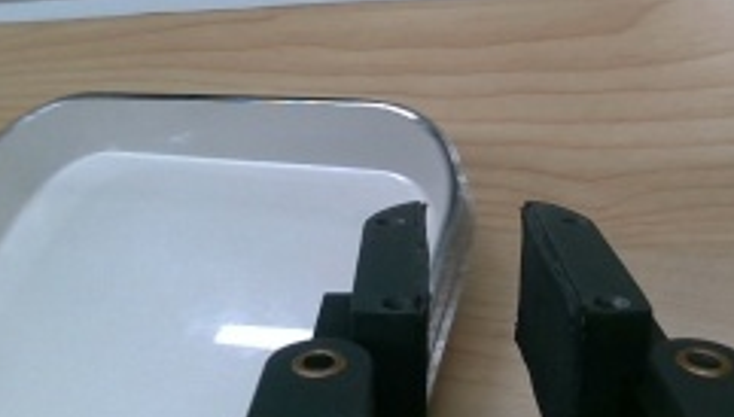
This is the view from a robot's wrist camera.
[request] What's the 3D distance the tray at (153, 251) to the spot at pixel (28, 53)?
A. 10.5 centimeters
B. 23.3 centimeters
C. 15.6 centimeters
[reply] C
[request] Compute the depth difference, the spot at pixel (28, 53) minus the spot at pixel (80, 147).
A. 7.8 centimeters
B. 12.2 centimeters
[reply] A
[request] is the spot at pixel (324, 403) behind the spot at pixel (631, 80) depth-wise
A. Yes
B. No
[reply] B
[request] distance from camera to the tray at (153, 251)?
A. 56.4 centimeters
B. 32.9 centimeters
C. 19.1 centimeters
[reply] C
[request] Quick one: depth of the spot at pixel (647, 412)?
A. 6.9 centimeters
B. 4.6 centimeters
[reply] A
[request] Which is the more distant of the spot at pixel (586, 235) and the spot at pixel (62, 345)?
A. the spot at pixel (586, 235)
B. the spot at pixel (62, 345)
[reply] B
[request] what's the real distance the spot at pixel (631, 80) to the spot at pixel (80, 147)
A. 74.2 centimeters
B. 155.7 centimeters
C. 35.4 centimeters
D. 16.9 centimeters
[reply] D
